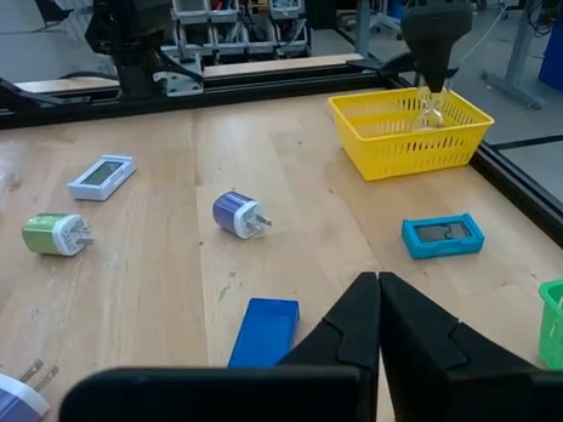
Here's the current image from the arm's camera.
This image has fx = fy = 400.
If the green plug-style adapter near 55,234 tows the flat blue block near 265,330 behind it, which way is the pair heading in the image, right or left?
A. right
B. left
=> B
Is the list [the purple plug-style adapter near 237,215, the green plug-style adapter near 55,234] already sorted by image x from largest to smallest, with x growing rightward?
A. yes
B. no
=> A
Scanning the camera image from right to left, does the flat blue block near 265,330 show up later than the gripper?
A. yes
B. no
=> A
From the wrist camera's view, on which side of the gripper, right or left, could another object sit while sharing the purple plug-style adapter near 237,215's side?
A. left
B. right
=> A
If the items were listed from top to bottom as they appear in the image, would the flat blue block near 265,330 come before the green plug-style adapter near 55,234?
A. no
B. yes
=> A
